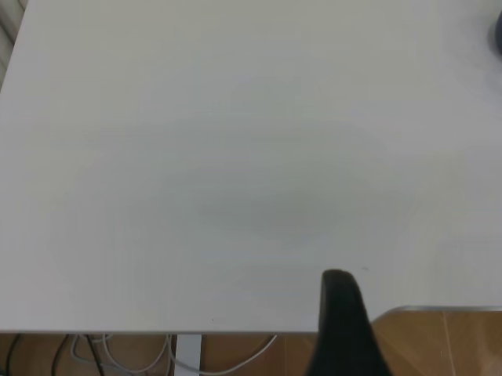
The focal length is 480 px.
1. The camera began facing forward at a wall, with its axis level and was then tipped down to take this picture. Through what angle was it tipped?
64 degrees
